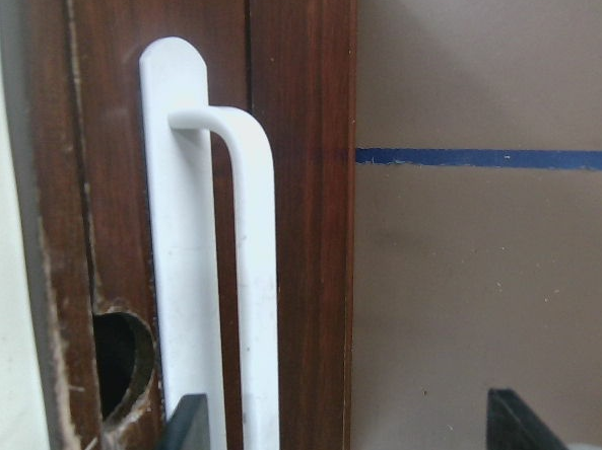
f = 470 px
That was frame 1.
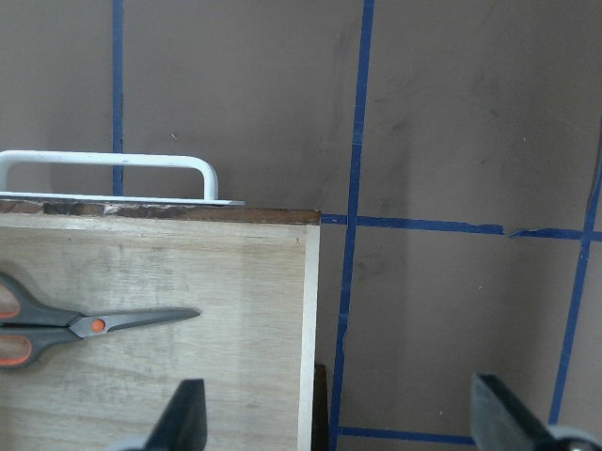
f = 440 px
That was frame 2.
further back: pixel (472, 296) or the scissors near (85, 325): pixel (472, 296)
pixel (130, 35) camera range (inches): 16.6
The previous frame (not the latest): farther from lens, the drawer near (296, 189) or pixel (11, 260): drawer near (296, 189)
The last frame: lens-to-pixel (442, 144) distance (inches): 16.7
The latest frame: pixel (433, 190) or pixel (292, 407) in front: pixel (292, 407)
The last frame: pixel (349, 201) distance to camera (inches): 17.2
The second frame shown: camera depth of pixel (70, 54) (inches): 16.8
